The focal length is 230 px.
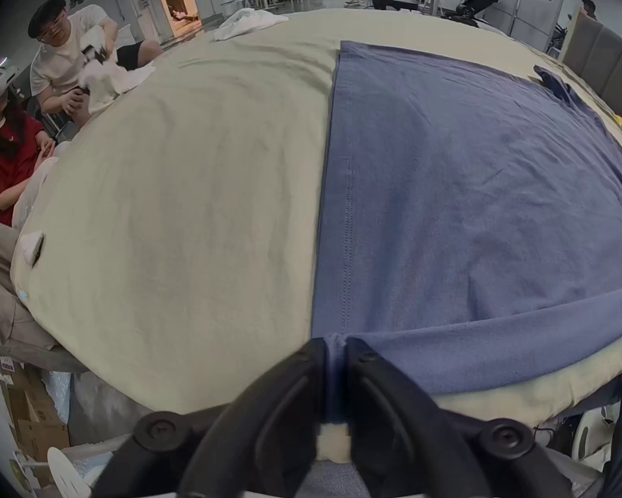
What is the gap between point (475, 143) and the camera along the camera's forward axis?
0.17 m

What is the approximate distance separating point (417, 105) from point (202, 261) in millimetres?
253

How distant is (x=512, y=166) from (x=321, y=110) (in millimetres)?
199

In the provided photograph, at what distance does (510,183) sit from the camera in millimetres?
144

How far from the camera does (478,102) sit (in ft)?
0.65

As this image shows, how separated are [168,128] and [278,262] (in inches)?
10.46

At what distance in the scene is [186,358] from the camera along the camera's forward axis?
13.0cm

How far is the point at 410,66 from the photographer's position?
0.24 m

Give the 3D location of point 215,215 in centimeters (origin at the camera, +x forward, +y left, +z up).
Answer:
(17.2, 7.5, 2.6)

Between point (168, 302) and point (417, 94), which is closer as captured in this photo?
point (168, 302)

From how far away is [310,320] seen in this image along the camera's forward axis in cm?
13.0

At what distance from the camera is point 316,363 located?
0.09 m

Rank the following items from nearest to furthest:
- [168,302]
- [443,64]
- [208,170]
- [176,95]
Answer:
[168,302] < [208,170] < [443,64] < [176,95]

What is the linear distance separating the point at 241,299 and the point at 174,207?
113 mm

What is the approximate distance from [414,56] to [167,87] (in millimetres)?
473

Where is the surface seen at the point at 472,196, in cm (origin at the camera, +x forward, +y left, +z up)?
(14.4, -12.2, 4.0)

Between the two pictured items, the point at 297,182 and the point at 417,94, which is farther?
the point at 417,94

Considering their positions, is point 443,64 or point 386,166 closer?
point 386,166

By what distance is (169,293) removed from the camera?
151 mm

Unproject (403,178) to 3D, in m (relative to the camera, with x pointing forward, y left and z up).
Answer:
(0.158, -0.069, 0.053)

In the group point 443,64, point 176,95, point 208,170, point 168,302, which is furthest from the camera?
point 176,95

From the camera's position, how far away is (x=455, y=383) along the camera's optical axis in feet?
0.33

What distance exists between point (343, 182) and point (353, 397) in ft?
0.45
